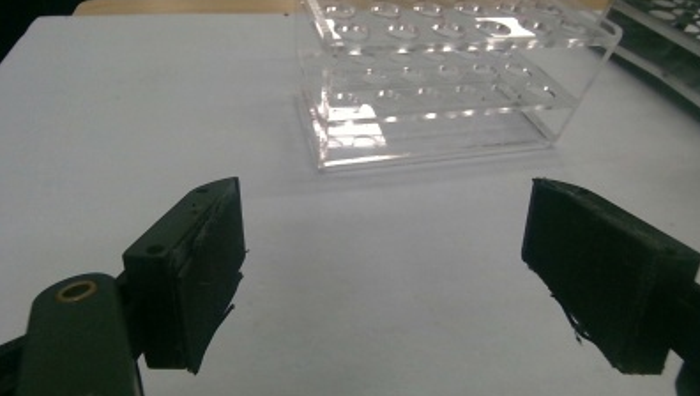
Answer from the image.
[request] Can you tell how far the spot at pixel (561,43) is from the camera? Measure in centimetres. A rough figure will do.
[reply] I'd estimate 19 cm.
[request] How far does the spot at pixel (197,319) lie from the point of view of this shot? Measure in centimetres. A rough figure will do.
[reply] It's 8 cm away.
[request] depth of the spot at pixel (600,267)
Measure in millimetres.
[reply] Around 65 mm.
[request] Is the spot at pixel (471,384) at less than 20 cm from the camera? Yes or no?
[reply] Yes
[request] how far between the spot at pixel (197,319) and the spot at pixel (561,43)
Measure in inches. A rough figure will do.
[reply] roughly 8 in
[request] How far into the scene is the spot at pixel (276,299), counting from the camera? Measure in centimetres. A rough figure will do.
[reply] 15 cm or so.
